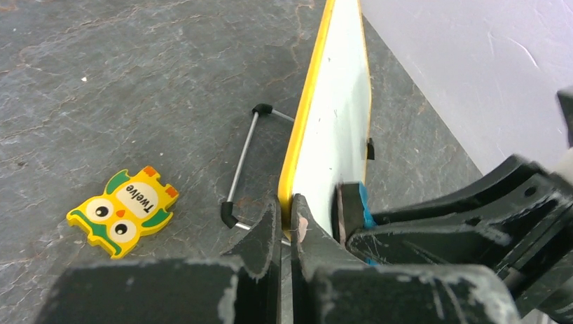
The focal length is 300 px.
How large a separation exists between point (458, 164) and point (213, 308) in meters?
0.616

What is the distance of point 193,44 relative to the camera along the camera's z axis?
36.1 centimetres

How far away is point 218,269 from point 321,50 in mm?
184

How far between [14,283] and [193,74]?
23.9 cm

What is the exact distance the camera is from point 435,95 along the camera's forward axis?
0.618 m

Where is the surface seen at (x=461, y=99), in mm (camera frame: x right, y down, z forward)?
(349, -125, 597)

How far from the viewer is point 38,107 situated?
0.819ft

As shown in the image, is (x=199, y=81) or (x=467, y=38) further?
(x=467, y=38)

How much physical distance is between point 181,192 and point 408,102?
1.480 ft

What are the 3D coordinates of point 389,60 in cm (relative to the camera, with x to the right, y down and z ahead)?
(20.2, -20.0, 59.3)

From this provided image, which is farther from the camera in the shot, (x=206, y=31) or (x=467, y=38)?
(x=467, y=38)

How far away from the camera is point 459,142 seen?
23.67 inches

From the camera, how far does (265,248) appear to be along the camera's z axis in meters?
0.085

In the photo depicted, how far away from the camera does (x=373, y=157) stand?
15.94 inches

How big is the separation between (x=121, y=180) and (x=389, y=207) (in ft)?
1.056

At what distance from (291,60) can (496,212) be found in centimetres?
34.2

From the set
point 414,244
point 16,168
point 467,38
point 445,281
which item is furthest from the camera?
point 467,38

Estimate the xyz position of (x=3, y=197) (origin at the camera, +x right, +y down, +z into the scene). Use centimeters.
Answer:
(-19.8, 2.5, 21.4)

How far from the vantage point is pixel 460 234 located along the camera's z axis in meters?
0.176

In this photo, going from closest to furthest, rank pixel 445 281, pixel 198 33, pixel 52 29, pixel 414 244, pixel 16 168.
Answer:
pixel 445 281, pixel 414 244, pixel 16 168, pixel 52 29, pixel 198 33

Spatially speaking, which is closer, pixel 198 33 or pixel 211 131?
pixel 211 131

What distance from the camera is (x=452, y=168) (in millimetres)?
536

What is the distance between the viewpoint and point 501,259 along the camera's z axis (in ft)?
0.550
